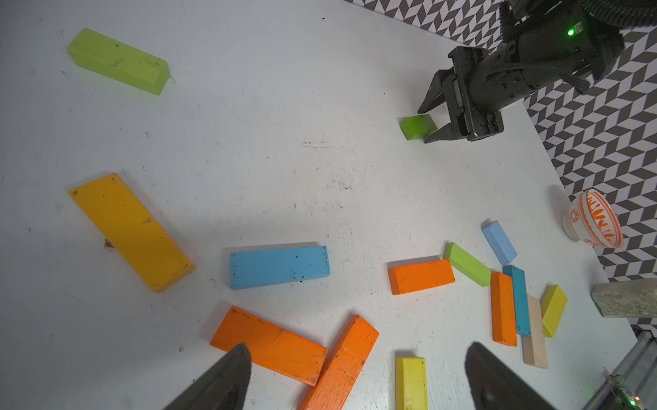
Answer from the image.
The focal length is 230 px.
<question>Next, the distance between point <253, 221> and point <127, 339>. Answer in cm.</question>
<answer>11.8</answer>
<question>If I'm looking through this camera, how far away is point <253, 221> (cm)?</question>
<answer>22.5</answer>
<question>Estimate the camera's range to point <407, 296>. Answer in cm.</question>
<answer>27.1</answer>
<question>If you measured from the camera, would point <415, 84> or point <261, 236> be closer?</question>
<answer>point <261, 236></answer>
<question>distance camera point <127, 339>
Answer in cm.</question>
<answer>16.2</answer>
<question>Find the depth of point <222, 46>. Answer in cm.</question>
<answer>27.8</answer>
